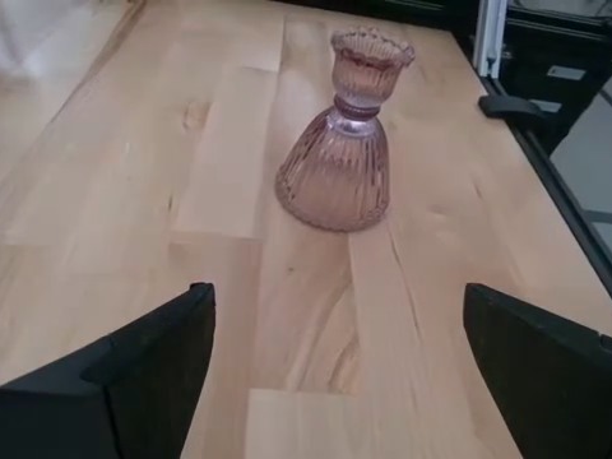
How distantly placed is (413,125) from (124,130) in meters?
0.211

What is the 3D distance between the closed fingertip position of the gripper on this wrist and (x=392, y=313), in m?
0.098

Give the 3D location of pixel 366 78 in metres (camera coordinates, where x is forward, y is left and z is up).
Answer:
(0.193, -0.028, 0.070)

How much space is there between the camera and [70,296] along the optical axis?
0.586ft

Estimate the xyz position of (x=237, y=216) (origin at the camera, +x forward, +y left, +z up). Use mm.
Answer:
(227, 37, 7)

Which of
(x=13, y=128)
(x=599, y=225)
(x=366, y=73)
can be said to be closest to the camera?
(x=366, y=73)

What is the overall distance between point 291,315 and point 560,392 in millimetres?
129

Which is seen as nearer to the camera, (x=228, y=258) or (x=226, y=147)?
(x=228, y=258)

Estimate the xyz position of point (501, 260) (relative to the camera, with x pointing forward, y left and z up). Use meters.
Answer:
(0.236, -0.113, -0.018)

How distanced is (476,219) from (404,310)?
0.304ft

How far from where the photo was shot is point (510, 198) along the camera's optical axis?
0.919ft

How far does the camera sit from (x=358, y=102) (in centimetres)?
20.4

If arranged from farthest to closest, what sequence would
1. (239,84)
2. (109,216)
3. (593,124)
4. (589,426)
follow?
1. (593,124)
2. (239,84)
3. (109,216)
4. (589,426)

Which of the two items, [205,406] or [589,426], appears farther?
[205,406]

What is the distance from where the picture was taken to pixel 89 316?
174 mm

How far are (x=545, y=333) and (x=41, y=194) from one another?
233 millimetres

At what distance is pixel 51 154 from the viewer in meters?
0.237

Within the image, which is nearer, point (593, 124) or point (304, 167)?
point (304, 167)

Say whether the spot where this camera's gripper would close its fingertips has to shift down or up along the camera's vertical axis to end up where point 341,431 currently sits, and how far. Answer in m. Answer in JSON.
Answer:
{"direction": "down", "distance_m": 0.058}

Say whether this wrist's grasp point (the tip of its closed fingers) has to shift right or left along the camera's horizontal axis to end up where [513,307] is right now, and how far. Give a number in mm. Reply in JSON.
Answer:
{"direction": "right", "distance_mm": 34}

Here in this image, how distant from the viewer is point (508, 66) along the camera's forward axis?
50.6 centimetres

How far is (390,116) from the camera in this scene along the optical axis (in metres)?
0.328

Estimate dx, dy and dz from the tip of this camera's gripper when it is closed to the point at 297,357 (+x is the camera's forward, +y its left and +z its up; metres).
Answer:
(0.067, 0.014, -0.035)

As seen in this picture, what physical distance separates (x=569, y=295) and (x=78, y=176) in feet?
0.919

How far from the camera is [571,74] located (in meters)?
0.511

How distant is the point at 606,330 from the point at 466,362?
3.46 inches

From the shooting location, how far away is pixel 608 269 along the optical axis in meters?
0.243
